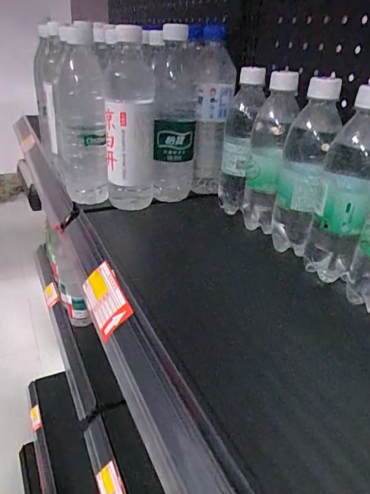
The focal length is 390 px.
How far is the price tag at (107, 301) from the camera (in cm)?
37.8
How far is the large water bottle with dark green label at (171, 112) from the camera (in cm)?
54.4
